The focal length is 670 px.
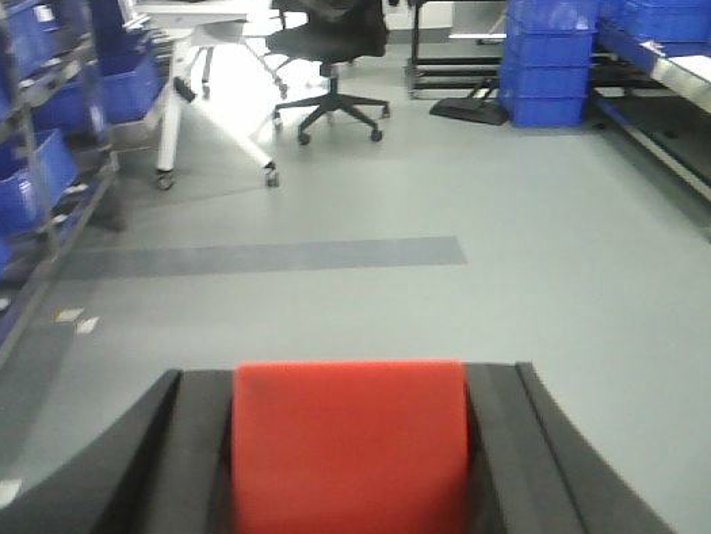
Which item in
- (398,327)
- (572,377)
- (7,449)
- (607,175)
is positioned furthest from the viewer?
(607,175)

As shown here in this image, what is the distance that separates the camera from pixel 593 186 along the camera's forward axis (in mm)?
2707

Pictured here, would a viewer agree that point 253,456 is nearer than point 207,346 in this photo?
Yes

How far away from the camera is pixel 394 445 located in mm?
91

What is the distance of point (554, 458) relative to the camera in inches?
3.32

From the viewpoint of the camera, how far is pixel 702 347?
1836mm

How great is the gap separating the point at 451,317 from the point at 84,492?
6.204 ft

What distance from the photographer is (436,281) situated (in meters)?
2.10

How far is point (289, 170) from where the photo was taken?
286.7cm

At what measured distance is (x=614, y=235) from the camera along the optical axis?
235.6 centimetres

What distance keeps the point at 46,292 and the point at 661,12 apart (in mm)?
2679

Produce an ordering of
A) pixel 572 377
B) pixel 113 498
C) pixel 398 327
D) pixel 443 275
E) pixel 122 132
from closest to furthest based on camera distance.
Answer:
pixel 113 498, pixel 572 377, pixel 398 327, pixel 443 275, pixel 122 132

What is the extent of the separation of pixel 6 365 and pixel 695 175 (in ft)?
7.92

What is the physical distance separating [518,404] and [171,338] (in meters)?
1.85

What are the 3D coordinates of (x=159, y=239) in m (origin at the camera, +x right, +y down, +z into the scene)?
(-0.689, -0.097, 2.339)

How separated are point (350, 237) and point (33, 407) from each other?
1128mm

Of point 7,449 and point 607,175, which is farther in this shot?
point 607,175

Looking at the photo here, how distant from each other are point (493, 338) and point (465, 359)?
12.8cm

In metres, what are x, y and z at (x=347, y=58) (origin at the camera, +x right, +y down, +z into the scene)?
(-0.036, -0.909, 2.895)

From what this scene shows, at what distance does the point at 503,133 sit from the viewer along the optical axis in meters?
3.23

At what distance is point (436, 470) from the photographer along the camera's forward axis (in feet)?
0.30

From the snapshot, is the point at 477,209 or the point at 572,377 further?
the point at 477,209

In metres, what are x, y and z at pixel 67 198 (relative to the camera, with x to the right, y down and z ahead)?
(-0.875, -0.208, 2.024)
